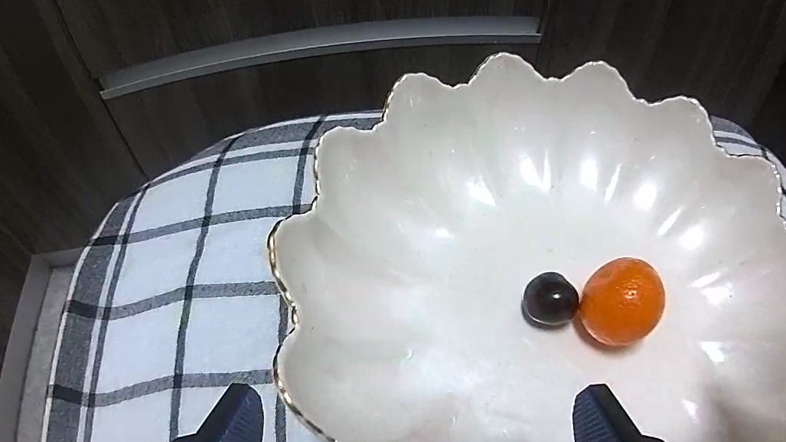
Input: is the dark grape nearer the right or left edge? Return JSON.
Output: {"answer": "right"}
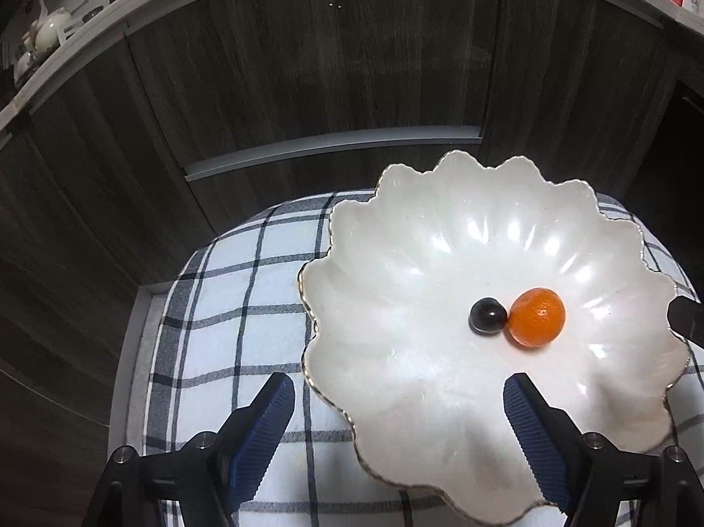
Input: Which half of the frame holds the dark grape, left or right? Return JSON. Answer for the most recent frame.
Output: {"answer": "right"}
